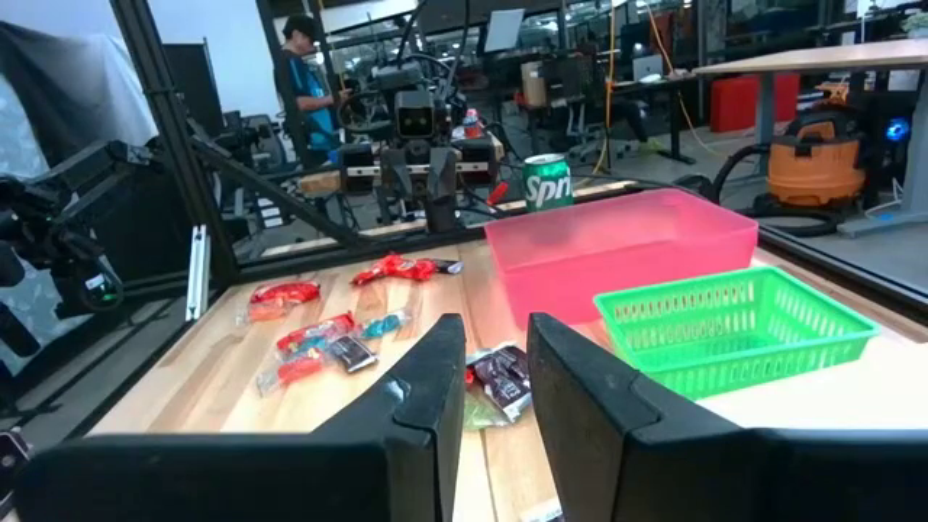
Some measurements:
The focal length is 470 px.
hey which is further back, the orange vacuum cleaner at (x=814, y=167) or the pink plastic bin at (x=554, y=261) The orange vacuum cleaner.
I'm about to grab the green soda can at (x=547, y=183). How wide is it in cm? About 5.9 cm.
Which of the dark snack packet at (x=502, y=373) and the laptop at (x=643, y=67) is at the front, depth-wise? The dark snack packet.
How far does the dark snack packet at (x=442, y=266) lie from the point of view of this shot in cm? About 66.3 cm.
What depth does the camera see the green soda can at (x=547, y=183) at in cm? About 62.9 cm.
